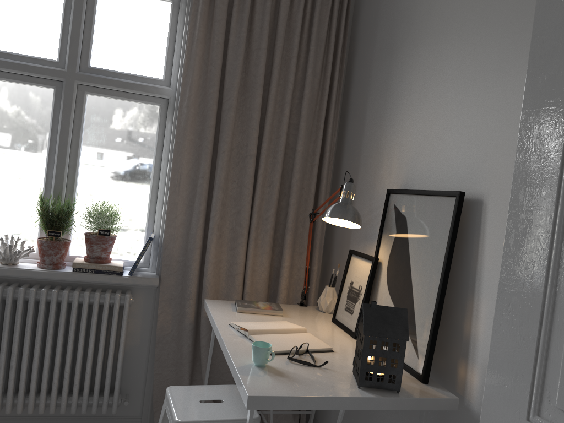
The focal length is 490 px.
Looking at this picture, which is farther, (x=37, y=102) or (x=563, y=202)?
(x=37, y=102)

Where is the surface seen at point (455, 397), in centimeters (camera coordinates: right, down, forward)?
(51, 56, 144)

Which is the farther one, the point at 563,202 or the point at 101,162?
the point at 101,162

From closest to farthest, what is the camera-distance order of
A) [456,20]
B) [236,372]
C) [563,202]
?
[563,202], [236,372], [456,20]

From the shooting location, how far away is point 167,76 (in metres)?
2.60

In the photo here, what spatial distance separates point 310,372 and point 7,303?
60.8 inches

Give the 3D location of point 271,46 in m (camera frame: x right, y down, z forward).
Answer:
(-0.06, -0.86, 2.58)

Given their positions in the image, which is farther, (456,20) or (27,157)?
(27,157)

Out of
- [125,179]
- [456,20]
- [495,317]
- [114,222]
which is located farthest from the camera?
[125,179]

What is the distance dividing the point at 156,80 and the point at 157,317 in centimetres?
124

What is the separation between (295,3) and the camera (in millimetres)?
2569

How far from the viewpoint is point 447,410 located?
144 cm

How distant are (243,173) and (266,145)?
0.61ft

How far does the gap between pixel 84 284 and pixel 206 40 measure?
1.38 m

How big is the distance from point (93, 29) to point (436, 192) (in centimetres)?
191

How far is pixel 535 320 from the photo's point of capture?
42.1 inches

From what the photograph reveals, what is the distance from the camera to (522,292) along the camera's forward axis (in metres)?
1.10

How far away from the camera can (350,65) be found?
8.87ft

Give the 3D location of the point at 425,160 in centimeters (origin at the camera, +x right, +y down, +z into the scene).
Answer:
(54, -19, 184)

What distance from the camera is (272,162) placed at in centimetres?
257

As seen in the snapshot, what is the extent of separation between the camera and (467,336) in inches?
59.0

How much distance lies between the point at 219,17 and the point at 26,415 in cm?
220

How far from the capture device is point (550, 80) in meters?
1.10
